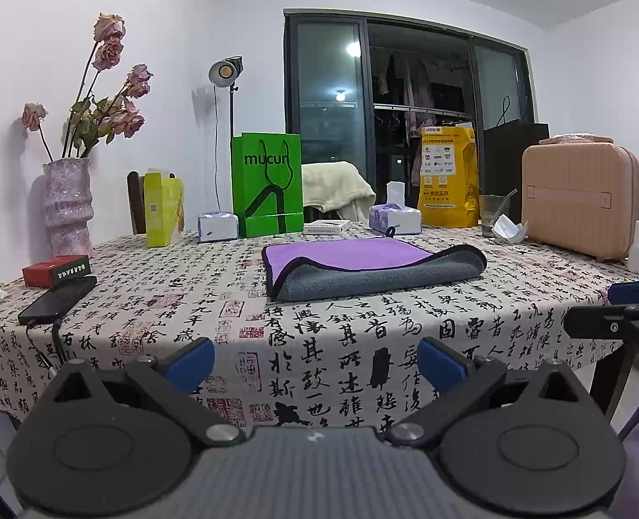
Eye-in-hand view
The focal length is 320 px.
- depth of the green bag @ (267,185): 79.0 centimetres
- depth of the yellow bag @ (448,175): 86.8 centimetres
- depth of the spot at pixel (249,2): 184.3 centimetres
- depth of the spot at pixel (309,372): 26.9 centimetres
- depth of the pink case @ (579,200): 47.5 centimetres
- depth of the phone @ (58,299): 31.8 centimetres
